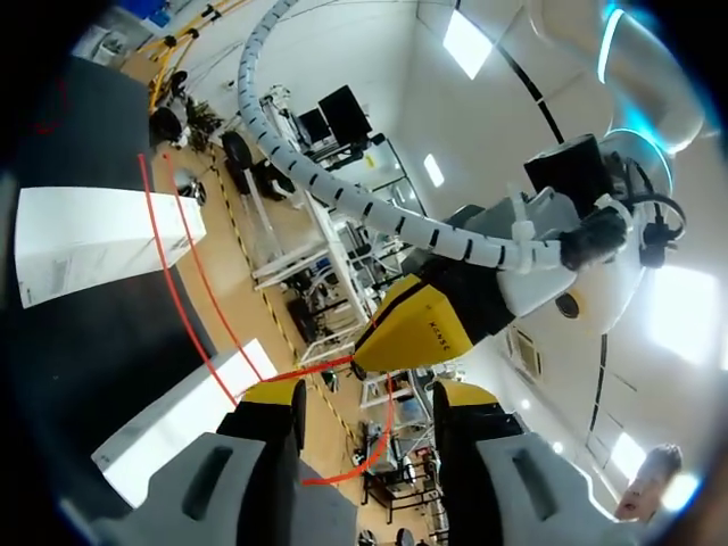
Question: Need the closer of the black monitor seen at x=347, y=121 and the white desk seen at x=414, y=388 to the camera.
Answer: The black monitor.

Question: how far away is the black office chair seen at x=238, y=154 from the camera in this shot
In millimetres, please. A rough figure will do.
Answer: 1206 mm.

